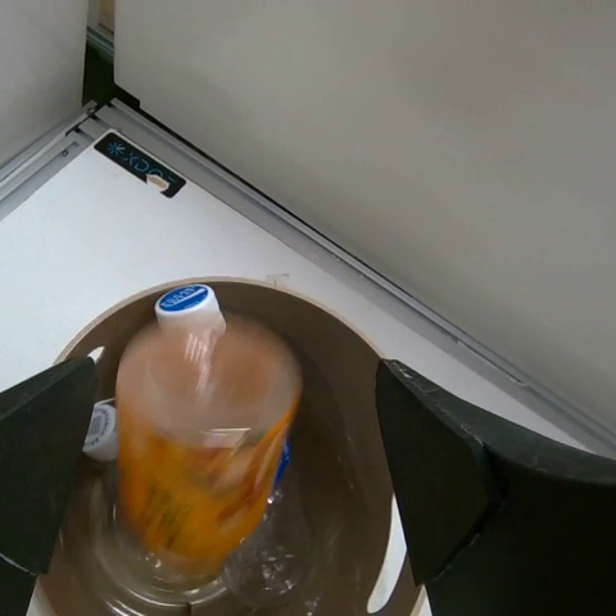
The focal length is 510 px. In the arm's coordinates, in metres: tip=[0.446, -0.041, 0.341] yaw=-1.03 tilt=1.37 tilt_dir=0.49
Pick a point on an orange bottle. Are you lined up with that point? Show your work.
Orange bottle: at (207, 388)
Going straight down, the gripper lands at: (182, 441)
Gap right in the picture ~ 0.010 m
Gap up in the picture ~ 0.025 m
Picture right, in the arm's axes = (cos(yaw), sin(yaw)) = (cos(-1.03), sin(-1.03)) = (0.515, -0.857)
Picture up, in the arm's axes = (-sin(yaw), cos(yaw)) = (0.857, 0.515)
Move = gap right * picture right + gap up * picture up = 0.010 * (0.515, -0.857) + 0.025 * (0.857, 0.515) = (0.027, 0.004) m
Goal = tip + move = (0.446, -0.041) + (0.027, 0.004) = (0.473, -0.037) m
Distance to move = sqrt(0.027**2 + 0.004**2) = 0.027 m
Lined up (within 0.02 m)? 0.027 >= 0.02, so no
